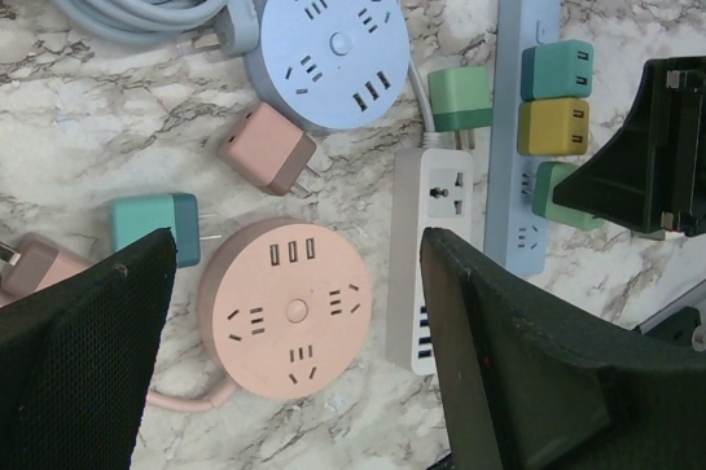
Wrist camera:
how far away is the blue round socket at x=328, y=45 from the camera in this shot
A rough figure will do.
Answer: 35 cm.
The pink round socket at x=283, y=306 — depth? A rough figure will do.
Answer: 34 cm.
How wide is the pink round socket at x=283, y=306, so I know how far to open the claw? A rough figure will do.
Answer: 11 cm.
